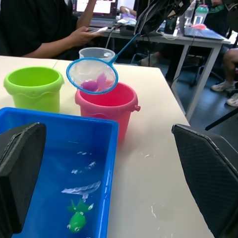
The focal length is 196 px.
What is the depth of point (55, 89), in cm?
40.4
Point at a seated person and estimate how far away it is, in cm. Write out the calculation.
Position in the image: (45, 24)
Edges: (4, 29), (87, 29)
Apparent size = 87 - 4 = 83 px
Physical size: about 39.2 cm
Depth = focal length * physical size / apparent size = 196 * 39.2 / 83 = 92.6 cm
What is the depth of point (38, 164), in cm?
8.8
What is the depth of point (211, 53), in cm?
131.5
